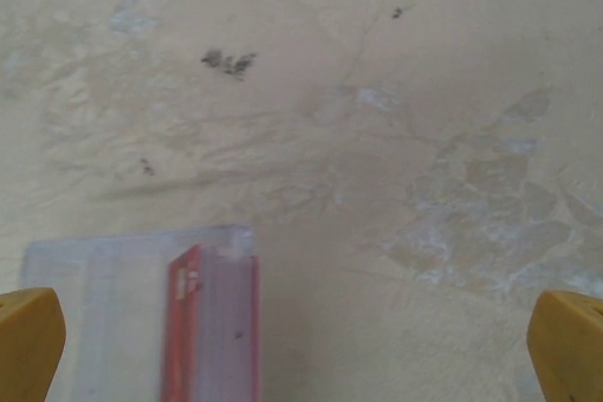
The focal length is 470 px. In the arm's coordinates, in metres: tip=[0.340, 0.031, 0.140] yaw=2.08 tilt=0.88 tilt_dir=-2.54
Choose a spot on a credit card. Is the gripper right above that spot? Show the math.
Credit card: pixel (212, 336)
Where the gripper would land: (328, 331)
Offset right in the image ~ -0.031 m
Offset up in the image ~ -0.004 m
Image right, in the arm's axes = (cos(yaw), sin(yaw)) = (cos(2.08), sin(2.08)) = (-0.487, 0.873)
Image up, in the arm's axes = (-sin(yaw), cos(yaw)) = (-0.873, -0.487)
Move = offset right * image right + offset up * image up = -0.031 * (-0.487, 0.873) + (-0.004) * (-0.873, -0.487) = (0.019, -0.025) m
New position = tip + move = (0.340, 0.031) + (0.019, -0.025) = (0.359, 0.006) m
Length of the move = sqrt(0.019**2 + (-0.025)**2) = 0.031 m
Lined up (within 0.02 m)? 0.031 >= 0.02, so no
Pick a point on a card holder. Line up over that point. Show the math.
Card holder: pixel (107, 313)
Where the gripper would land: (328, 331)
Offset right in the image ~ -0.106 m
Offset up in the image ~ 0.007 m
Image right, in the arm's axes = (cos(yaw), sin(yaw)) = (cos(2.08), sin(2.08)) = (-0.487, 0.873)
Image up, in the arm's axes = (-sin(yaw), cos(yaw)) = (-0.873, -0.487)
Move = offset right * image right + offset up * image up = -0.106 * (-0.487, 0.873) + 0.007 * (-0.873, -0.487) = (0.046, -0.096) m
New position = tip + move = (0.340, 0.031) + (0.046, -0.096) = (0.386, -0.065) m
Length of the move = sqrt(0.046**2 + (-0.096)**2) = 0.106 m
Lined up to begin with (within 0.02 m)? 0.106 >= 0.02, so no
